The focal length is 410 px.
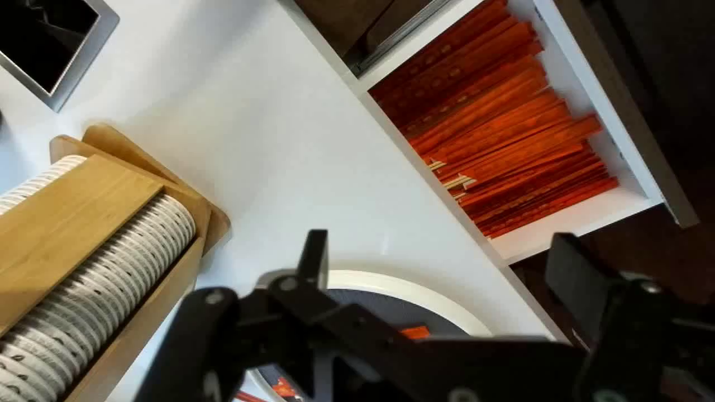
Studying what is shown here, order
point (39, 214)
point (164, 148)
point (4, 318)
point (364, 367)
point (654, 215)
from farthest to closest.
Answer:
1. point (654, 215)
2. point (164, 148)
3. point (39, 214)
4. point (4, 318)
5. point (364, 367)

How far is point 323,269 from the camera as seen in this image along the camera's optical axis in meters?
0.140

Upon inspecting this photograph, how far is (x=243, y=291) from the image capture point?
66.6 centimetres

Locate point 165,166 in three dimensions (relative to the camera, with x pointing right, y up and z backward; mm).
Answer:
(-258, 48, -544)

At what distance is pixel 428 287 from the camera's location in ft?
1.890

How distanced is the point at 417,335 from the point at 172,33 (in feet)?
1.656

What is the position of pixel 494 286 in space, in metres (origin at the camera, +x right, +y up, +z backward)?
(0.181, -0.113, -0.554)

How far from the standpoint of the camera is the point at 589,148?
21.63 inches

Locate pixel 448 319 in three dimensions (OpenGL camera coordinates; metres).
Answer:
(0.121, -0.160, -0.562)

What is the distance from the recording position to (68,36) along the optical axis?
470mm

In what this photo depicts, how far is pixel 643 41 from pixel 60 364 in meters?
1.437

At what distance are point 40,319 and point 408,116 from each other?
472mm

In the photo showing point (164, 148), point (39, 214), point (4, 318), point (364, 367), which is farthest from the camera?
point (164, 148)

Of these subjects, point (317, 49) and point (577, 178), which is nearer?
point (317, 49)

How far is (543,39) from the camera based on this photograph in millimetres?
493

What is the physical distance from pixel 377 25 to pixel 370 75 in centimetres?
19.6

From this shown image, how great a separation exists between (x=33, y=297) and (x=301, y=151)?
0.965ft

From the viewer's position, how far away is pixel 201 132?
0.504 metres

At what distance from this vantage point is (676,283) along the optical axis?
115.1 centimetres

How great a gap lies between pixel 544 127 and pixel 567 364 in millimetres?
521

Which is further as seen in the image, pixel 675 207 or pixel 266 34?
pixel 675 207

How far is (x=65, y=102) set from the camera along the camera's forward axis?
52.1 centimetres

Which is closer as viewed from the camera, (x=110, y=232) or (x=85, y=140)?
(x=110, y=232)
